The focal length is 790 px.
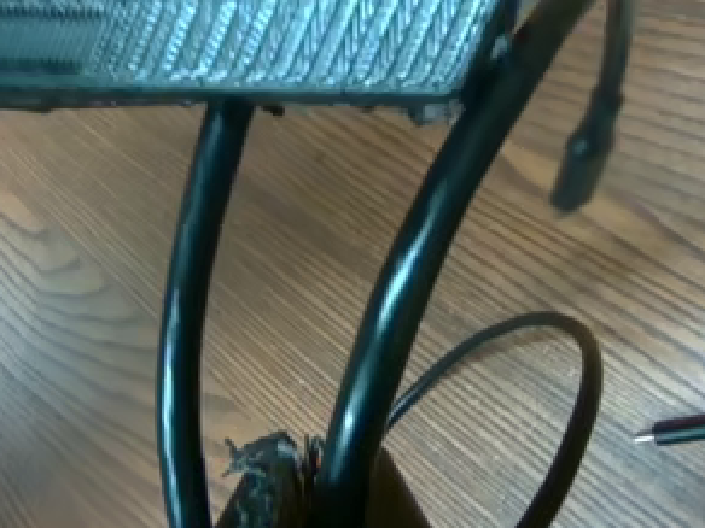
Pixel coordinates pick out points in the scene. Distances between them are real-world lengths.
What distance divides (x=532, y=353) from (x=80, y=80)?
9.89 inches

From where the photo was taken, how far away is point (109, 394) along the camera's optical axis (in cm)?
41.2

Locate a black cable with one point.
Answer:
(409,268)

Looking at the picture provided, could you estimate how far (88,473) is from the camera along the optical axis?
1.342ft

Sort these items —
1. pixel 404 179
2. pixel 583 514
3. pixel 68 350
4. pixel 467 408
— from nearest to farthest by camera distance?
pixel 583 514, pixel 467 408, pixel 404 179, pixel 68 350

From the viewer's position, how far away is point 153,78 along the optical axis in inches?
2.91

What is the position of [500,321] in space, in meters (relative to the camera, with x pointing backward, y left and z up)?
(-0.310, -0.058, -0.022)

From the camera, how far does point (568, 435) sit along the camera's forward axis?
284 mm

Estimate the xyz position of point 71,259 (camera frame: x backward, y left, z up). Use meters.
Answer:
(-0.448, 0.161, 0.003)

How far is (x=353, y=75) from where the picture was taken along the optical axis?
7.3 centimetres

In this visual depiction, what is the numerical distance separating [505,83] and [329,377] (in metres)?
0.28

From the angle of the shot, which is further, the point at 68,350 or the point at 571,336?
the point at 68,350

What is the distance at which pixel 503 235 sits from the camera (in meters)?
0.32

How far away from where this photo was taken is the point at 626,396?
28.1cm

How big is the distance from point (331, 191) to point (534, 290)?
10.8 centimetres

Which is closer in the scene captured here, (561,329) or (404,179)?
(561,329)

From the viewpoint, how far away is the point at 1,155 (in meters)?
0.51

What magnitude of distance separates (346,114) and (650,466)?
0.20 metres
